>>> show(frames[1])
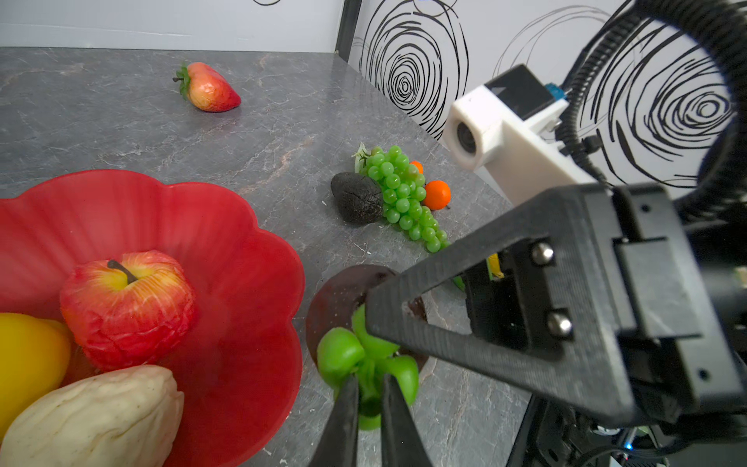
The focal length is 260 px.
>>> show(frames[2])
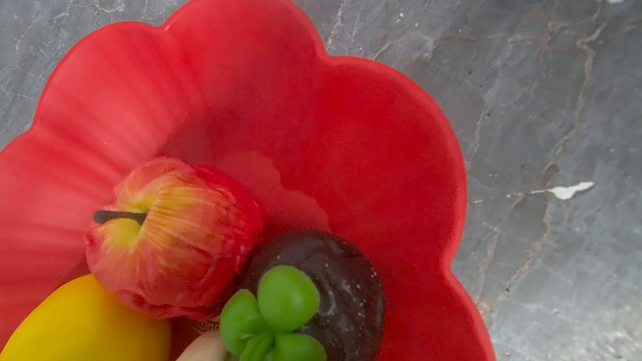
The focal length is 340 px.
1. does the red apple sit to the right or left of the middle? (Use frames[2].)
left
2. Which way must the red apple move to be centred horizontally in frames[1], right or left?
right
